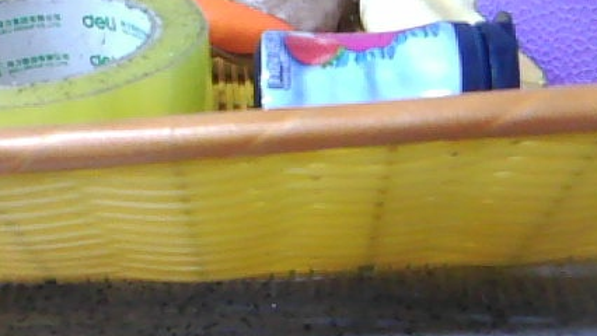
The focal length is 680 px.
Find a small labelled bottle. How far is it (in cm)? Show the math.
Location: (384, 62)
Edges: (254, 71), (518, 52)
Size in pixels = √((518 − 254)² + (71 − 52)²) = 265 px
Real size ≈ 8.3 cm
Distance = focal length × real size / size in pixels = 680 × 8.3 / 265 = 21.3 cm
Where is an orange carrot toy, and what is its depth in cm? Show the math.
Location: (237, 20)
Edges: (224, 52), (243, 4)
Size in pixels = √((243 − 224)² + (52 − 4)²) = 52 px
Real size ≈ 2.2 cm
Distance = focal length × real size / size in pixels = 680 × 2.2 / 52 = 28.8 cm
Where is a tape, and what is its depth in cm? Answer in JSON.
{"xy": [21, 55], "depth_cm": 26.0}
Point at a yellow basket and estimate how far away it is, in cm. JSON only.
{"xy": [231, 209], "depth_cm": 16.0}
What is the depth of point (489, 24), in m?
0.220
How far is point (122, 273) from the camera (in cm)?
19.0
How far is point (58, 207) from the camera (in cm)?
15.8
